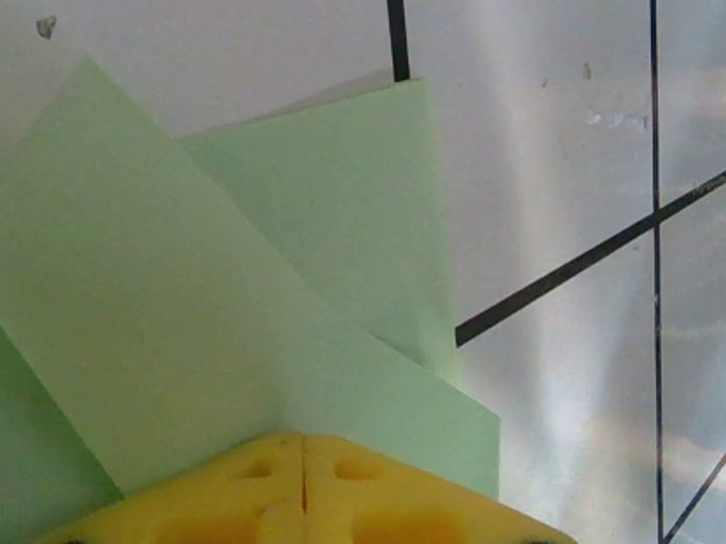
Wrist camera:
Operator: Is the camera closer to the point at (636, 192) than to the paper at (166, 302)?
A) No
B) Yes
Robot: A
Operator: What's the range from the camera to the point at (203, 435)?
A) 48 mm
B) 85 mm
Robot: B
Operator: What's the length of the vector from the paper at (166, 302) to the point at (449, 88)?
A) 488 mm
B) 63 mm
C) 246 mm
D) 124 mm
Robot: B
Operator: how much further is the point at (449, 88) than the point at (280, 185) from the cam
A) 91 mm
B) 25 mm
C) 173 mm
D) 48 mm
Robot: B
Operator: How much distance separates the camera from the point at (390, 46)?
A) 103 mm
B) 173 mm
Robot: A
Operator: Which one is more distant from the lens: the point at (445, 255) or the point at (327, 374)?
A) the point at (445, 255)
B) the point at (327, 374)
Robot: A
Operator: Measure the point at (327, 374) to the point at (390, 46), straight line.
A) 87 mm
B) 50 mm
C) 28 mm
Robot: B
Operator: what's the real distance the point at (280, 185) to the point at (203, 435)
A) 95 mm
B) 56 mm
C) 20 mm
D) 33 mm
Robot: D
